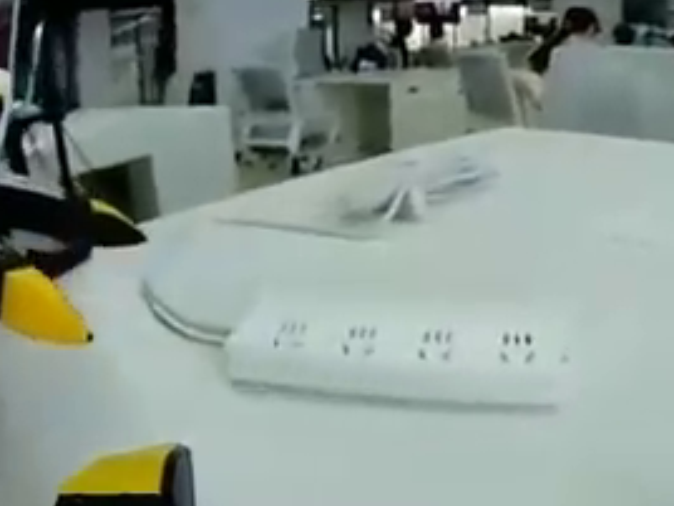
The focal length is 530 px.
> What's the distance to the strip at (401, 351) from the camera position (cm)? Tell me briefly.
About 30.6 centimeters.
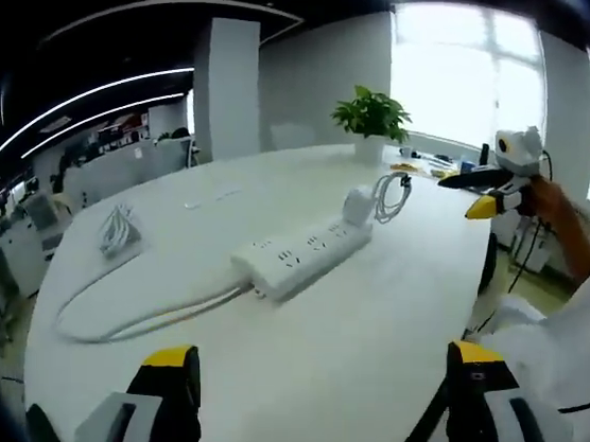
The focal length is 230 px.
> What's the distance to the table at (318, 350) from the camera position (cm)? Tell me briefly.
About 16.9 centimeters.
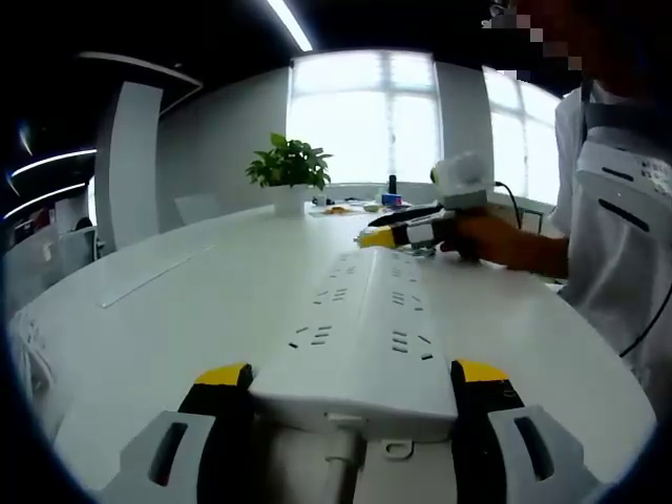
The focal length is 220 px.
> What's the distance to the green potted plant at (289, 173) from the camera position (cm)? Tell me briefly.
About 83.8 centimeters.
